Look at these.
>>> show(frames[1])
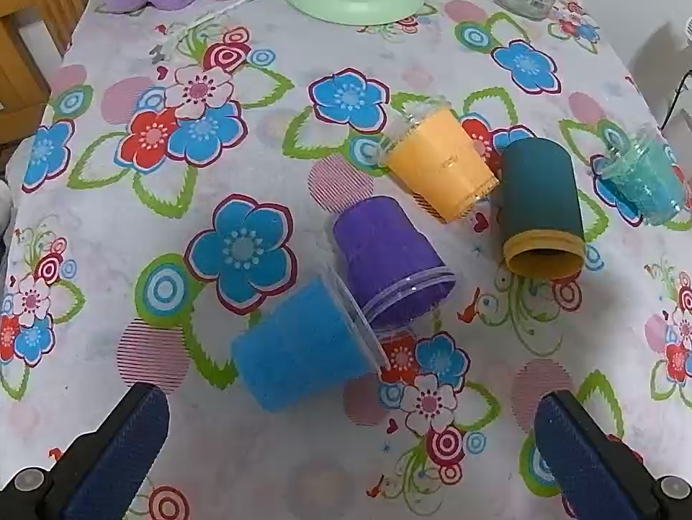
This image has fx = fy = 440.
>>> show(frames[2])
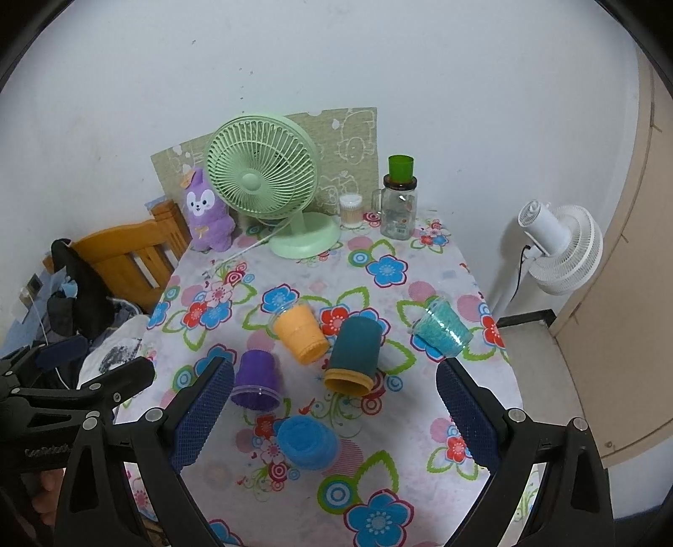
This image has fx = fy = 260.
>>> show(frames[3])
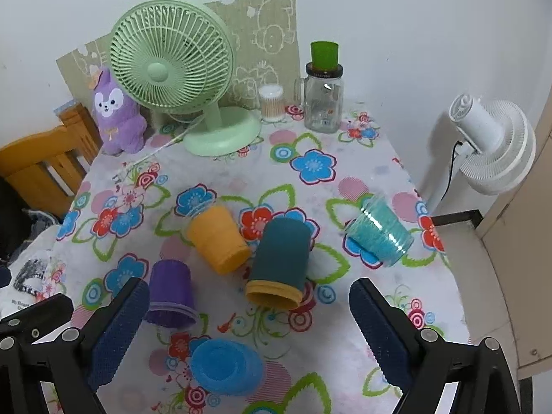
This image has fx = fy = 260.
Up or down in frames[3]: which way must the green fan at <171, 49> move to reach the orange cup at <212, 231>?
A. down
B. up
A
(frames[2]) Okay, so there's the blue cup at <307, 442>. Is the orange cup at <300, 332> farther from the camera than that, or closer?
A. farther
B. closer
A
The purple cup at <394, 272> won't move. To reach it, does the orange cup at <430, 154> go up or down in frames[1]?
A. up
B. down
B
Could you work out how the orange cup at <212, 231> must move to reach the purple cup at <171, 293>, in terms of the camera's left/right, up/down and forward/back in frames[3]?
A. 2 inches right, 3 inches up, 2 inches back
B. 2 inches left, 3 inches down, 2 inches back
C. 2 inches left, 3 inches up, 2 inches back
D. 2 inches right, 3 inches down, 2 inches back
B
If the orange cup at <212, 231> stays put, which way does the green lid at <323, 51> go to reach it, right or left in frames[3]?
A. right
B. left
B
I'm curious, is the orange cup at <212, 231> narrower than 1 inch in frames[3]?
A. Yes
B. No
B
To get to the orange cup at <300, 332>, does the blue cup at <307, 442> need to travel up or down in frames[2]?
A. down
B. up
B
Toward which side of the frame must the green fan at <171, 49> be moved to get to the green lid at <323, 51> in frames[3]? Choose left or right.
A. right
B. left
A
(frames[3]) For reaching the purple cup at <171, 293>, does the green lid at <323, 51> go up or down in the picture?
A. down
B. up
A
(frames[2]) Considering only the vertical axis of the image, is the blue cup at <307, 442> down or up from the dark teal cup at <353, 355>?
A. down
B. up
A
